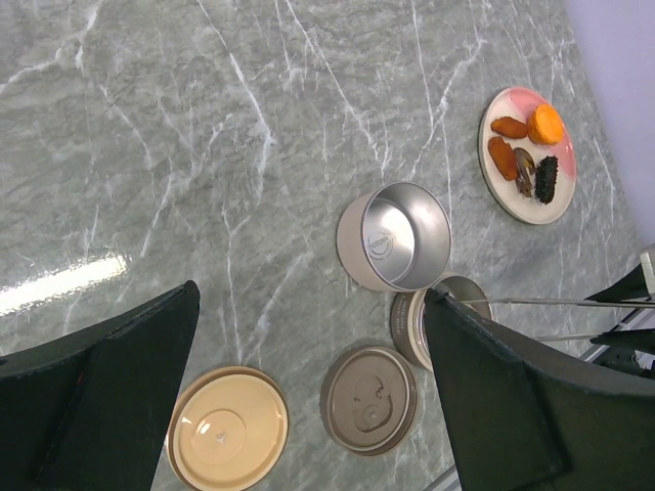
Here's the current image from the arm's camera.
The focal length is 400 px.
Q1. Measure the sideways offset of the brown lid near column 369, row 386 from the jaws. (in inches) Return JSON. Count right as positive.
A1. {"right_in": 2.1}

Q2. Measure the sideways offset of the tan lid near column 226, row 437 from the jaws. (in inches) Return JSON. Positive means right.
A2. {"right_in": -3.4}

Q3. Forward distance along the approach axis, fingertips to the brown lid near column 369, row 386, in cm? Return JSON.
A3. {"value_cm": 8.4}

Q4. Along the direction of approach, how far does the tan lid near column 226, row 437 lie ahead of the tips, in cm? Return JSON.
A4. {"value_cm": 1.6}

